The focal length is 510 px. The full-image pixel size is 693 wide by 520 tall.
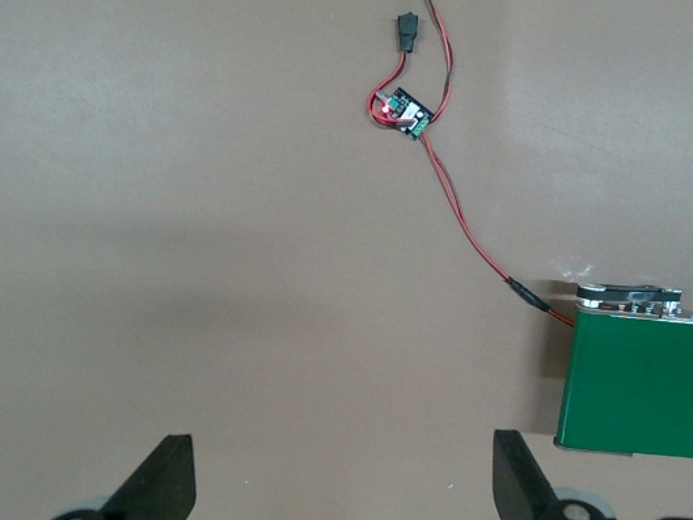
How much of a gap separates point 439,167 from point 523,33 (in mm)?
167

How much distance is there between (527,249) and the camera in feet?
1.854

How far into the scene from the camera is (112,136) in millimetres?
577

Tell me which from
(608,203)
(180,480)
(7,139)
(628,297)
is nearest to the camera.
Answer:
(180,480)

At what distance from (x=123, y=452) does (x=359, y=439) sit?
0.954 ft

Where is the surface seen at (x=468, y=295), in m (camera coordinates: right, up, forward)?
(0.141, -0.041, 0.579)

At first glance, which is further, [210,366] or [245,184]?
[210,366]

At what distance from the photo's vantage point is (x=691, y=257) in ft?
1.811

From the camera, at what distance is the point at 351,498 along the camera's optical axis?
0.633 meters

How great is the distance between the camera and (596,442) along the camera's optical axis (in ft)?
1.725

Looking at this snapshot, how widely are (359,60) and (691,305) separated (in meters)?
0.470

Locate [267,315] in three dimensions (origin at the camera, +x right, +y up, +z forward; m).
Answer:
(-0.091, -0.064, 0.600)

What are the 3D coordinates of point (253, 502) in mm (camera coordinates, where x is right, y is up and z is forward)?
(-115, -302, 642)

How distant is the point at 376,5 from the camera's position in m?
0.532

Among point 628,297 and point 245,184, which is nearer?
point 628,297

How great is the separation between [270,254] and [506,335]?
28.9 cm

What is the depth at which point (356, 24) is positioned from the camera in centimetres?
53.7

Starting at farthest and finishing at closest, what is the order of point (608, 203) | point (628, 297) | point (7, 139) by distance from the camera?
point (7, 139) > point (608, 203) > point (628, 297)

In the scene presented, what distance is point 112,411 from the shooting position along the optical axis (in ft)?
2.079

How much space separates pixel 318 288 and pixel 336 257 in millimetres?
42

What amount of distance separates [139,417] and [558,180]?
1.862 ft

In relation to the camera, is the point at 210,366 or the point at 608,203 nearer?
the point at 608,203

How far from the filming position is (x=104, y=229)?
596 mm
